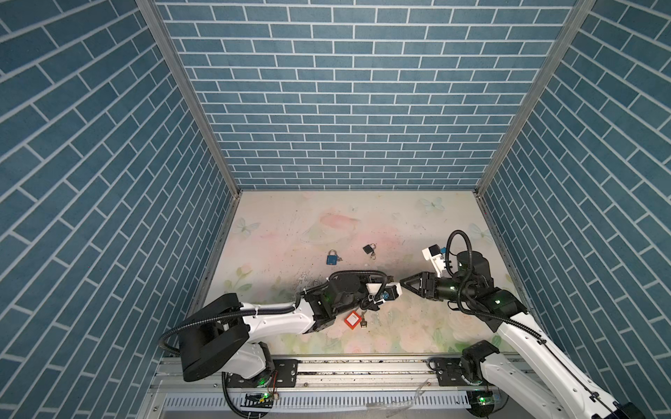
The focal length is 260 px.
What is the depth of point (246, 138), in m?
1.050
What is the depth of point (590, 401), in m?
0.414
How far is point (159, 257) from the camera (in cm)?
76.6
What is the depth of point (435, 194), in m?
1.237
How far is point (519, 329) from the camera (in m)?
0.504
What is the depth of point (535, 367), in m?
0.484
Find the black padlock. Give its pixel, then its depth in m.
(368, 249), 1.019 m
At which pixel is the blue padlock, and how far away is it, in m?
(331, 258), 0.986 m
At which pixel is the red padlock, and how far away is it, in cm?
(353, 320), 83.8 cm
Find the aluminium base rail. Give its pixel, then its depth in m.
(421, 387), 0.732 m
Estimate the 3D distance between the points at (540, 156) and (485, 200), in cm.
39.1
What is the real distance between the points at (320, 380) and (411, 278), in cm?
39.8
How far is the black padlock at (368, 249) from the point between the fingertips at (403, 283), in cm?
29.8
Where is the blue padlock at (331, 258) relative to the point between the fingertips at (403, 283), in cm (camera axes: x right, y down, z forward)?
-22.3, -2.7, 24.8
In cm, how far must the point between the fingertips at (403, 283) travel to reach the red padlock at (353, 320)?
22.8
